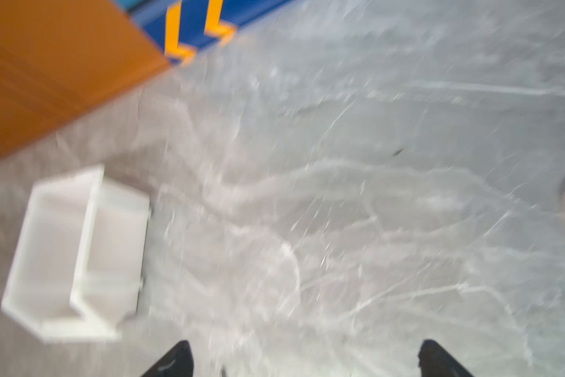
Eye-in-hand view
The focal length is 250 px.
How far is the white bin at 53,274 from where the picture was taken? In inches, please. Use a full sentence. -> The white bin at 53,274 lies at roughly 12.6 inches from the camera.
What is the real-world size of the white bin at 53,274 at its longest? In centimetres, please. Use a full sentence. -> The span of the white bin at 53,274 along its longest direction is 20.3 centimetres.
